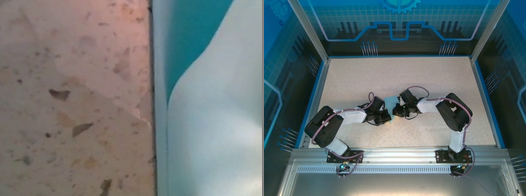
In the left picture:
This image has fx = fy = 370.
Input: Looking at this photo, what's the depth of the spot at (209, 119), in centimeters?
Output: 7.9 centimeters
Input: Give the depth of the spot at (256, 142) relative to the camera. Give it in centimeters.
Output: 8.8 centimeters
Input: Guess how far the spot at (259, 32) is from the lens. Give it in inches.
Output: 3.0 inches
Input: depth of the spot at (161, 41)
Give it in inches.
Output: 2.7 inches
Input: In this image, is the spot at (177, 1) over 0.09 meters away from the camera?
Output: no
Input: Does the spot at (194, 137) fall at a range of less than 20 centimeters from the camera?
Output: yes
